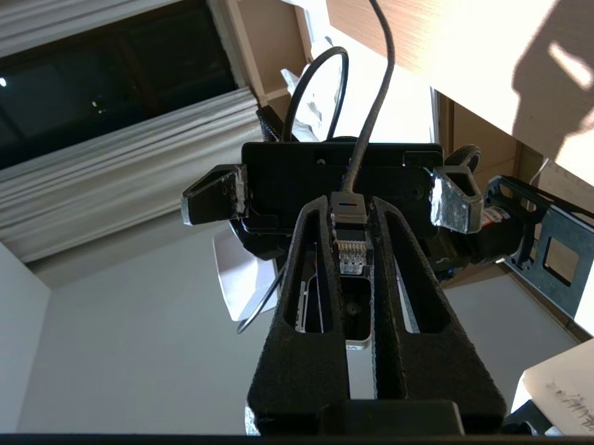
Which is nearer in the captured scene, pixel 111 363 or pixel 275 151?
pixel 275 151

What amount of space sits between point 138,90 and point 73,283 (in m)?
1.339

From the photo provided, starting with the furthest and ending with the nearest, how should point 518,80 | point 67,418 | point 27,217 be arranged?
1. point 27,217
2. point 67,418
3. point 518,80

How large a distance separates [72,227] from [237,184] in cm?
272.4

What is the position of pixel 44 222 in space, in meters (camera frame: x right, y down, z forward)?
(-1.552, 0.002, 2.506)

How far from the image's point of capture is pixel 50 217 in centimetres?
249.4

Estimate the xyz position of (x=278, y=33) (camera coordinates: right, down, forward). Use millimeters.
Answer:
(-107, -1052, 2216)

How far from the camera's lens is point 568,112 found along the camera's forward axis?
433mm

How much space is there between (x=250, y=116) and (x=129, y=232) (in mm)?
1111

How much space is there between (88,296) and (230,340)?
108.1cm

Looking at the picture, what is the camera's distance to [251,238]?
24.0 centimetres

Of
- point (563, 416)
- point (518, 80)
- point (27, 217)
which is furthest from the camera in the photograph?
point (27, 217)

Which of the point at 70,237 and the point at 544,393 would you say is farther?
the point at 70,237

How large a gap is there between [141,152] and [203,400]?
143.8 cm

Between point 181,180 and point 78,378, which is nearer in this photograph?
point 78,378

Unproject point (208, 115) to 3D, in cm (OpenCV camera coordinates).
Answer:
(-52.7, -63.8, 239.9)

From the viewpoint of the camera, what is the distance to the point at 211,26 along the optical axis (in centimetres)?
237.9

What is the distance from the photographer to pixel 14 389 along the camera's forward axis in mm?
2147

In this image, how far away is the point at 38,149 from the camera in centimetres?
255.4

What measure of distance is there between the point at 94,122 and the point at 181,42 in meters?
0.751

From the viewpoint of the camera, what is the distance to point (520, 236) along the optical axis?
0.607 m

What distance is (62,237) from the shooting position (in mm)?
2577

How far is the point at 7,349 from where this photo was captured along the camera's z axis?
86.93 inches
